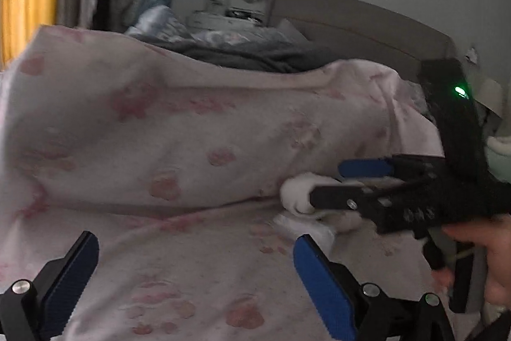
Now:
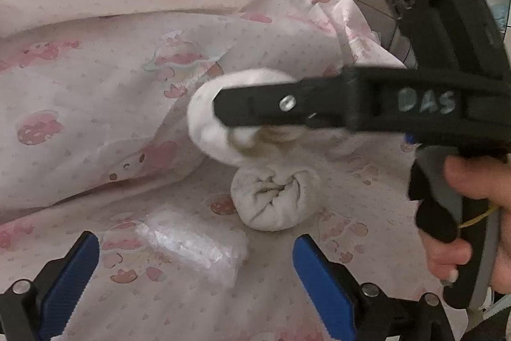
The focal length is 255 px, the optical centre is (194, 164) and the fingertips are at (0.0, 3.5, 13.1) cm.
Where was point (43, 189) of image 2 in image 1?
[219, 194]
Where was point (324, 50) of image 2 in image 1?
[378, 119]
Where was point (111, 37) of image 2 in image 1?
[254, 104]
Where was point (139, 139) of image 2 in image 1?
[277, 170]
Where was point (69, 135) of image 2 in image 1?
[240, 163]
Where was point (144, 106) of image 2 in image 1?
[280, 152]
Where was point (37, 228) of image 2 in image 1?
[207, 220]
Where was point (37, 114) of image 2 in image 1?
[220, 148]
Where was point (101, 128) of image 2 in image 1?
[258, 161]
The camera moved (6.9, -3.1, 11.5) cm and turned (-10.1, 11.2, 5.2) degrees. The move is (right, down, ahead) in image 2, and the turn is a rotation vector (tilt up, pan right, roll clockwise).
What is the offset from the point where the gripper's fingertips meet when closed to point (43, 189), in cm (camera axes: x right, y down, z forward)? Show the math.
Match in image 1: (219, 194)
Lens distortion: too large to triangulate
Depth: about 13.8 cm
Right of the camera: about -9.4 cm
Down from the camera: about 1.5 cm
From the fingertips = (right, down, depth) - fingertips = (-9.4, 1.5, 13.8) - (0.0, 3.5, 13.1) = (-9.4, -2.0, 0.7) cm
Between the fingers? no
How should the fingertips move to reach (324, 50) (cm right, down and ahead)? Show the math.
Match in image 1: (378, 119)
Lens distortion: too large to triangulate
Depth: about 21.9 cm
Right of the camera: about 13.4 cm
Down from the camera: about -11.8 cm
From the fingertips = (right, down, depth) - fingertips = (13.4, -11.8, 21.9) - (0.0, 3.5, 13.1) = (13.4, -15.3, 8.8) cm
Between the fingers? no
